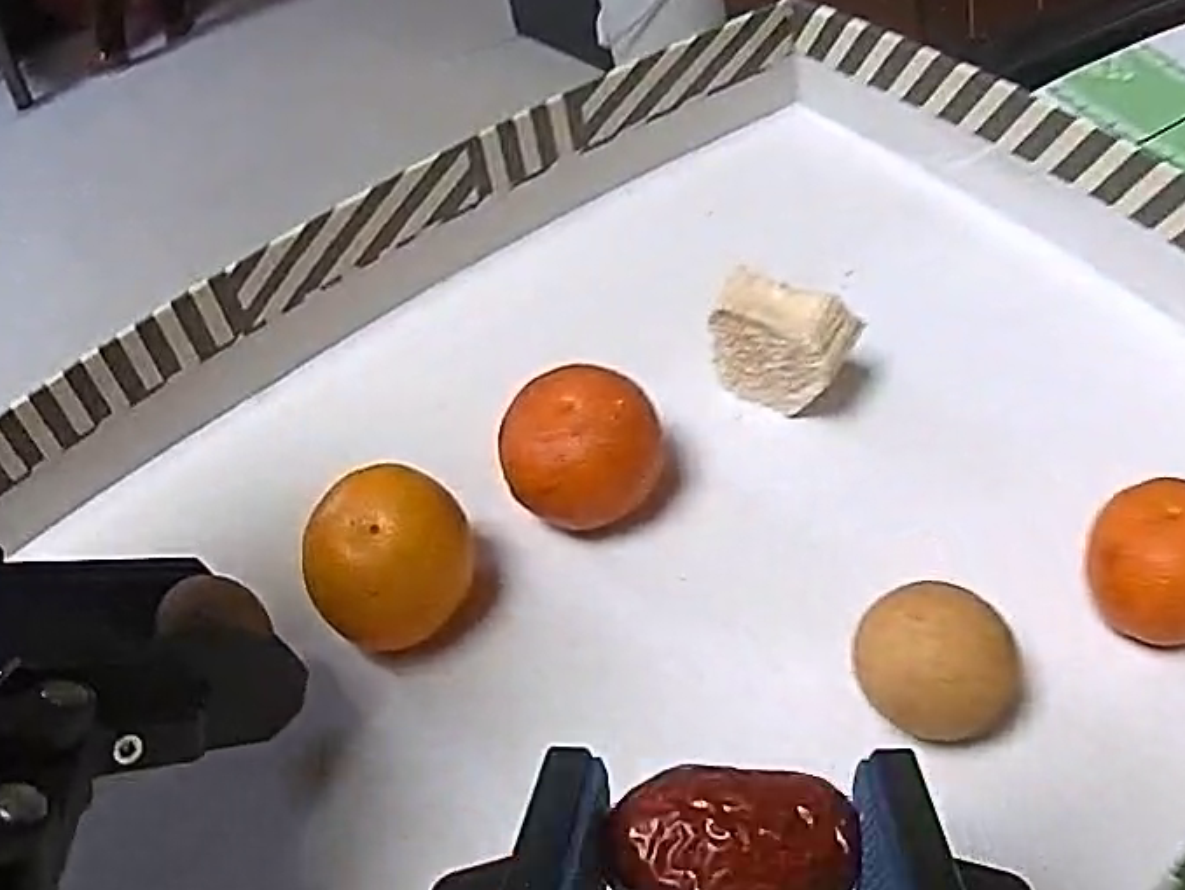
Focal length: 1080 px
**Hey, how wide's the small tan round fruit at (932, 654)?**
29 mm.

**What's the straight distance from the small tan round fruit at (932, 654) over to the wrinkled dark-red date at (698, 843)?**
67 mm.

